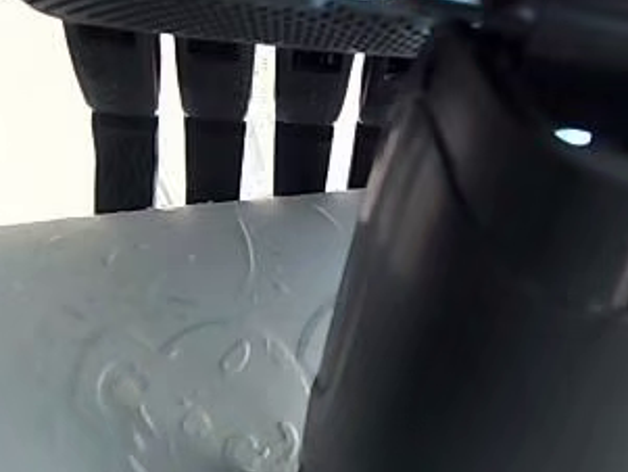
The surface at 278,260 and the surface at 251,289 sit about 0.8 cm from each other.
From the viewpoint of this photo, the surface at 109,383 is 10.8 cm away.
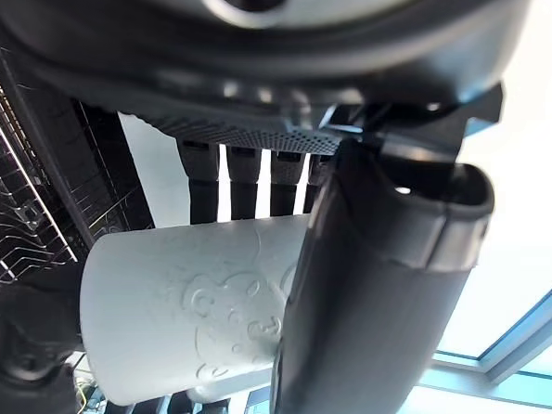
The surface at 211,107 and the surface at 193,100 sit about 0.3 cm from each other.
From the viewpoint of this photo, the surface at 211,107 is 5.5 cm away.
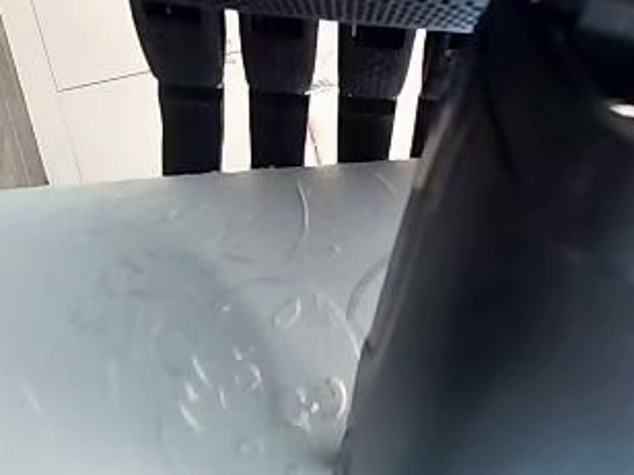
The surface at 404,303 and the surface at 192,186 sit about 6.4 cm from each other.
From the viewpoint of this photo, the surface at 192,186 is 11.9 cm away.
